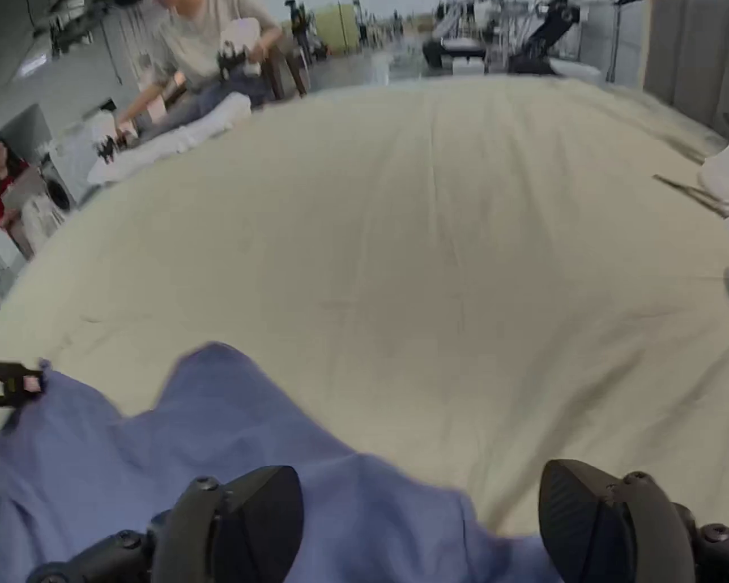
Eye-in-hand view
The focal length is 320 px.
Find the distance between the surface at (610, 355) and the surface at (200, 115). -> Best guess: 127.6 centimeters.
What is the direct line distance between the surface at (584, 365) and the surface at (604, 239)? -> My estimate is 12.7 centimeters.
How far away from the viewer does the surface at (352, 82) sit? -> About 337.0 centimeters.
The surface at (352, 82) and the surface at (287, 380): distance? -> I get 407.5 centimeters.
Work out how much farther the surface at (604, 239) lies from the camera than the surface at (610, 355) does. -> Roughly 6.3 centimeters farther from the camera.
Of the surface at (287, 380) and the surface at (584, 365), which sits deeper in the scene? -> Farther: the surface at (287, 380)
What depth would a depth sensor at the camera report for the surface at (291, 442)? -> It's about 16.1 centimeters away.
